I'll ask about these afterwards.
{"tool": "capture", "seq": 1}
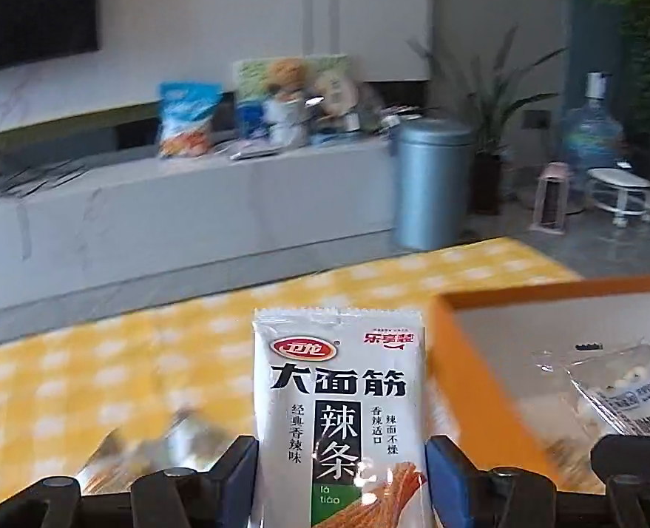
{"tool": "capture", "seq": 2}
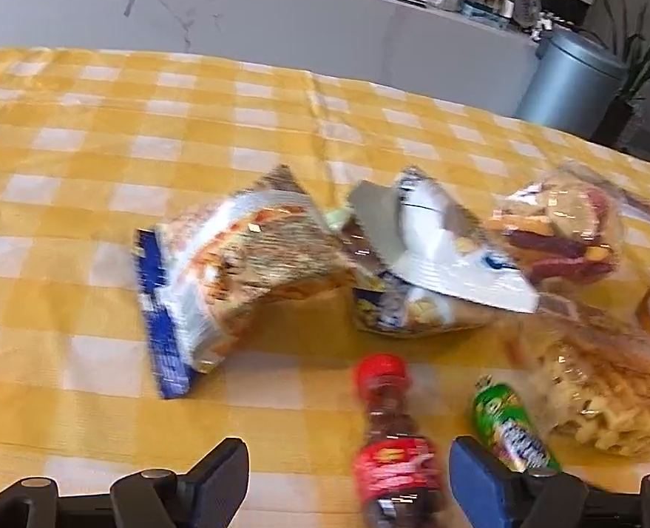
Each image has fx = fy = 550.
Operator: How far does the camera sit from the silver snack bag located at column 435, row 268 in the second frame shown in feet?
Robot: Roughly 0.6 feet.
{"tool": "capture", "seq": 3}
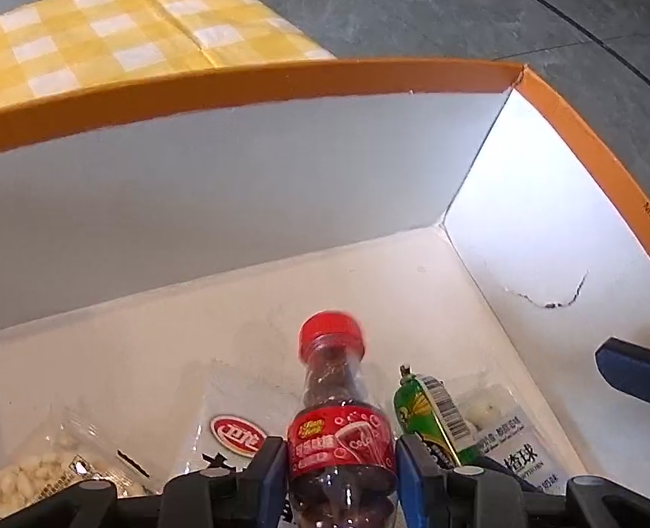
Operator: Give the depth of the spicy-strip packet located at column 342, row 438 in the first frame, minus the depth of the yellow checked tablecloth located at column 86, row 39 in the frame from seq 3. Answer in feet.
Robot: -0.7 feet.
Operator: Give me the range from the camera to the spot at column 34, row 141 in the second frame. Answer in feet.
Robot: Roughly 1.0 feet.
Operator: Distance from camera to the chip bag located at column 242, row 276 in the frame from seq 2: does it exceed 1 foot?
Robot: Nope.
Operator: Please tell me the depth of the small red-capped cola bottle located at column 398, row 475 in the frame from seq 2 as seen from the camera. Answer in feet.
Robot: Roughly 0.6 feet.
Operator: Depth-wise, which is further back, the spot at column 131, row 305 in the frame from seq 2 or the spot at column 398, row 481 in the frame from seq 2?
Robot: The spot at column 131, row 305 in the frame from seq 2.
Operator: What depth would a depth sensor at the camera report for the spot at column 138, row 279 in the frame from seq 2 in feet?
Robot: Roughly 0.8 feet.
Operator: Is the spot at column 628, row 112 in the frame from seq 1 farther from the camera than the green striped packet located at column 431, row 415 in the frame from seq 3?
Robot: Yep.
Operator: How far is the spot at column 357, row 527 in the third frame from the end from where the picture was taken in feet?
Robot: Roughly 0.4 feet.
